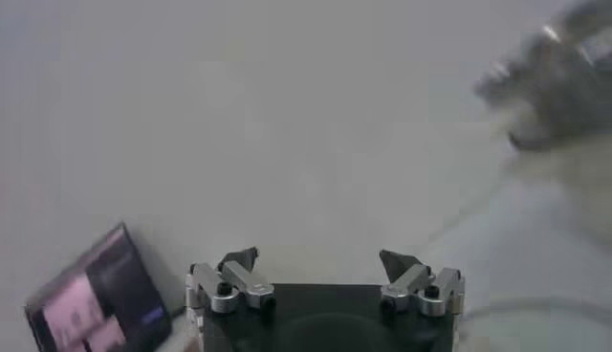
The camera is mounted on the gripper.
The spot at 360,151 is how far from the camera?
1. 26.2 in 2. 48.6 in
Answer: 1
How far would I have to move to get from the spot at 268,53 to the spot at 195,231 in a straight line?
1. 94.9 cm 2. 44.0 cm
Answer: 2
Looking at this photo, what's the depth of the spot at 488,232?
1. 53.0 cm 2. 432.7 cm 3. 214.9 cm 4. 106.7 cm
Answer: 1
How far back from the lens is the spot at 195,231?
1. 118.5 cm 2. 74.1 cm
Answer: 2
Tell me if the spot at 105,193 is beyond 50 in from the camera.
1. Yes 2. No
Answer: 2
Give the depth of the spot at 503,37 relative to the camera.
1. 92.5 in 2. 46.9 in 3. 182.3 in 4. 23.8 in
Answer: 4
